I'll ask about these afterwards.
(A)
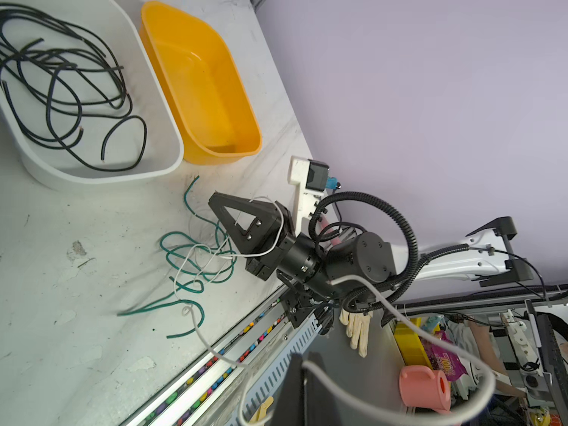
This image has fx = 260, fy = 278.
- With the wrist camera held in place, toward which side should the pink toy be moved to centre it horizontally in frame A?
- Left
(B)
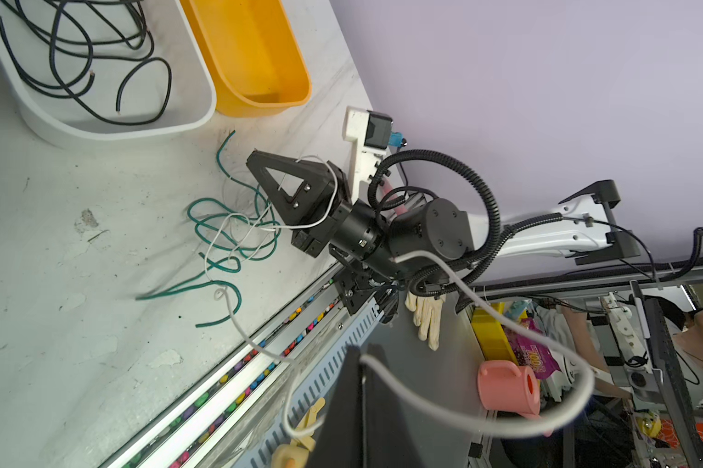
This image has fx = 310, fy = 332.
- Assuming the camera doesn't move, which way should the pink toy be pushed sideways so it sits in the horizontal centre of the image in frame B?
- Left
